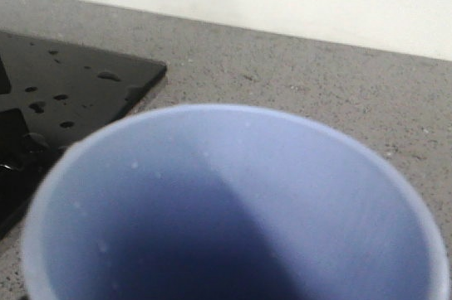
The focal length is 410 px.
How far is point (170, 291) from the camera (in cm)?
11.7
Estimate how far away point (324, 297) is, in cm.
10.2
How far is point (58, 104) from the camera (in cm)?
28.9
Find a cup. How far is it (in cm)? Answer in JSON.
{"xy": [206, 238], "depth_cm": 11.3}
